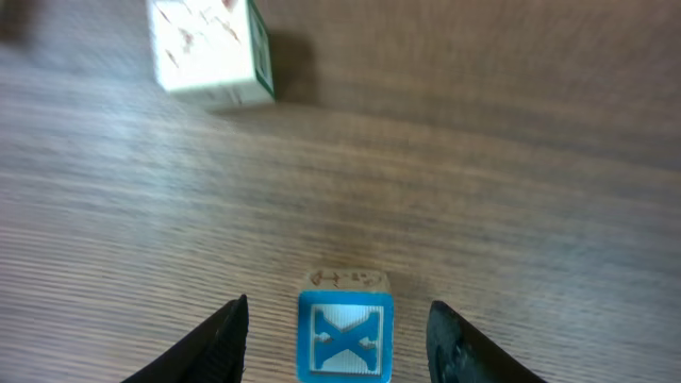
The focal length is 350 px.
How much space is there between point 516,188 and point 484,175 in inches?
0.54

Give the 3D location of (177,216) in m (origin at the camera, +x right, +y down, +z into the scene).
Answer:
(-0.065, 0.011, 0.139)

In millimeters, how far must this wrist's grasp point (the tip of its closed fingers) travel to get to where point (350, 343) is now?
15

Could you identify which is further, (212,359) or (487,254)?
(487,254)

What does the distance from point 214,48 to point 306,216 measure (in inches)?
2.67

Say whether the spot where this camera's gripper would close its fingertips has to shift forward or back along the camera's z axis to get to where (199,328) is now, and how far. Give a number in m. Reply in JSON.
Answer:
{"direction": "back", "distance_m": 0.021}

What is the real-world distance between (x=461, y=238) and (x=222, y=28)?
0.113m

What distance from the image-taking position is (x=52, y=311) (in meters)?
0.140

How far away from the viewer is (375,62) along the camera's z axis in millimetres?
136

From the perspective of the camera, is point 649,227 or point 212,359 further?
point 649,227

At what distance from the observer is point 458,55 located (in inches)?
5.34

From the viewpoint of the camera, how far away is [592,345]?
0.135 metres

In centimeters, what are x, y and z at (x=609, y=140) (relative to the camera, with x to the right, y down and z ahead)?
(10.7, -1.9, 13.4)

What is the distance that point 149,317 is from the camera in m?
0.139

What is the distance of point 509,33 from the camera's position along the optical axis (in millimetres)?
135

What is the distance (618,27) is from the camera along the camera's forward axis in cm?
13.4

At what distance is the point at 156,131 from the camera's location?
139 mm

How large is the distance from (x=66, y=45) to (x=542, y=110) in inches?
7.62

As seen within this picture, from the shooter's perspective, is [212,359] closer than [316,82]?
Yes

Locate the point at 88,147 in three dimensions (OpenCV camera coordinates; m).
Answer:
(-0.101, -0.018, 0.140)

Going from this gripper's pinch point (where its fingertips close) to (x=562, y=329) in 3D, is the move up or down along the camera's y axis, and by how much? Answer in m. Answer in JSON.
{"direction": "down", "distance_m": 0.020}

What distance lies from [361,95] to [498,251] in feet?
0.269

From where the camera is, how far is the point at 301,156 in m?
0.137

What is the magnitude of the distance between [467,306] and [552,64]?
101mm

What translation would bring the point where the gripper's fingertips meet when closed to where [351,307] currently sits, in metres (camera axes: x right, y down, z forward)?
(0.004, 0.000, 0.009)
